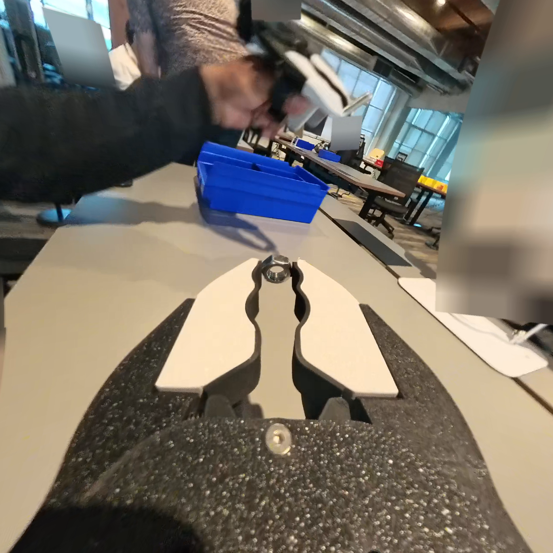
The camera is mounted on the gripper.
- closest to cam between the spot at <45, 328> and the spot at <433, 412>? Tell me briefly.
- The spot at <433, 412> is in front.
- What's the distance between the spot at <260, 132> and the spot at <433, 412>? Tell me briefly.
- Approximately 39.9 cm.
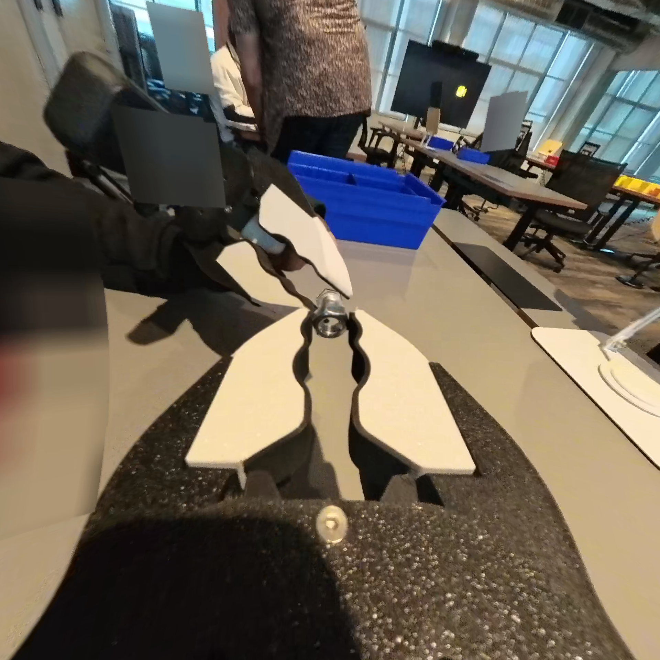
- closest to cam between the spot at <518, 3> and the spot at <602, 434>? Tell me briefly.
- The spot at <602, 434> is in front.
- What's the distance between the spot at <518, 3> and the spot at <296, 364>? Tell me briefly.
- Approximately 793.7 cm.
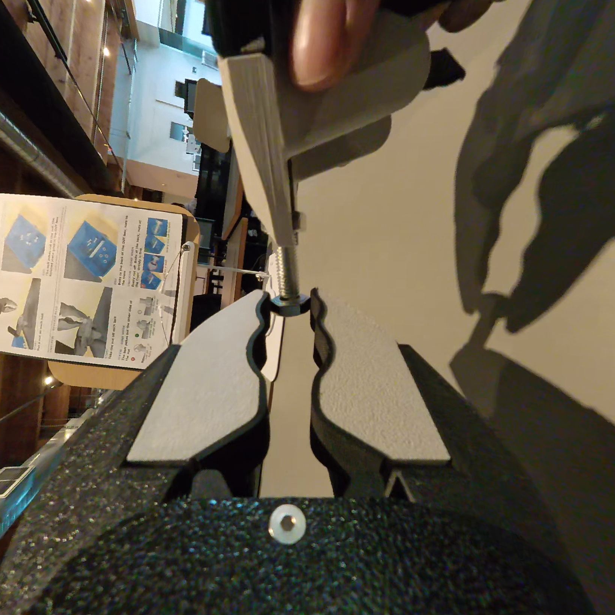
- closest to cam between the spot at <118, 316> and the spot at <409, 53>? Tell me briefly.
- The spot at <409, 53> is in front.
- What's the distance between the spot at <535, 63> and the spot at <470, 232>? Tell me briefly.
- Approximately 7.9 cm.
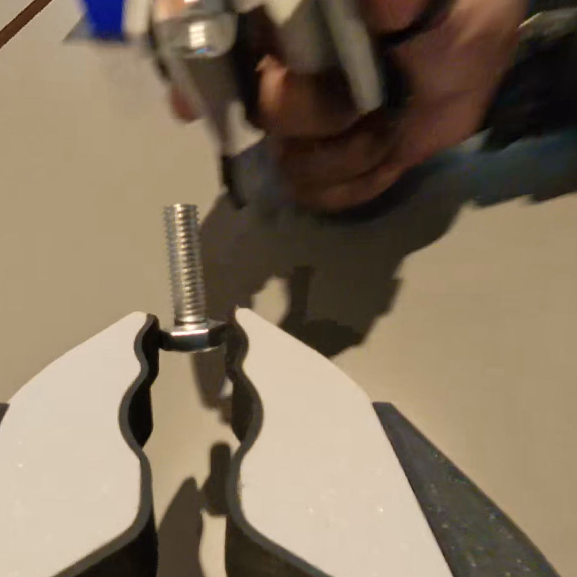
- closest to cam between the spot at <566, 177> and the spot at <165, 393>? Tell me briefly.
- The spot at <165, 393> is in front.
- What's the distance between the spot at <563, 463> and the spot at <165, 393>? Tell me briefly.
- Approximately 15.5 cm.
